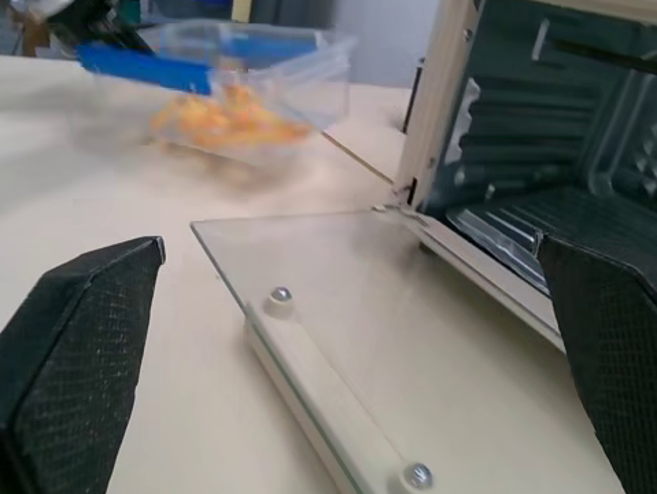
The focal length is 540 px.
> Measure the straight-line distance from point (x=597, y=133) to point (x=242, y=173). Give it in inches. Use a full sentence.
Going straight from point (x=597, y=133) to point (x=242, y=173) covers 11.4 inches.
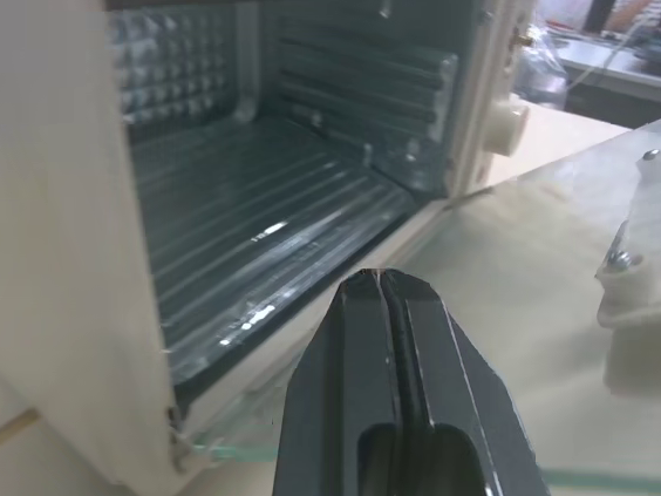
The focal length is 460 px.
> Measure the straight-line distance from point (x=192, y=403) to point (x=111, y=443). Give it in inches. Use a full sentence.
Going straight from point (x=192, y=403) to point (x=111, y=443) covers 1.1 inches.
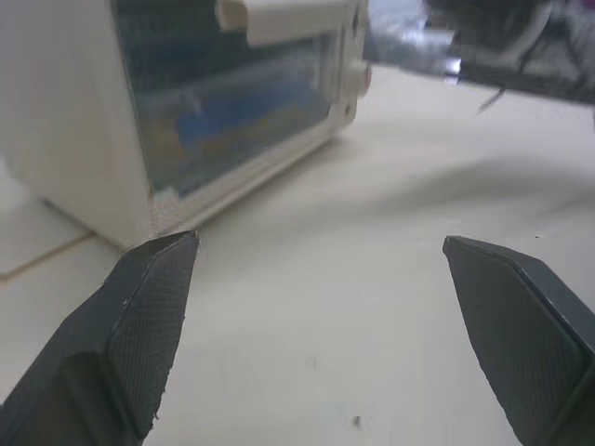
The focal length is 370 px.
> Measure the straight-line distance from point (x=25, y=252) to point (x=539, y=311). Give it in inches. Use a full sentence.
Going straight from point (x=25, y=252) to point (x=539, y=311) covers 12.2 inches.
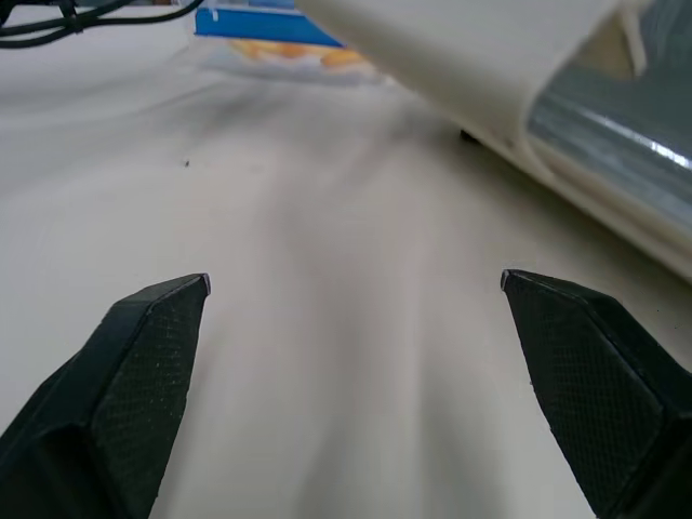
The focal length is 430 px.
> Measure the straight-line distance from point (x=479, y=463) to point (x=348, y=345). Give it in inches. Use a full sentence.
Going straight from point (x=479, y=463) to point (x=348, y=345) covers 2.3 inches.
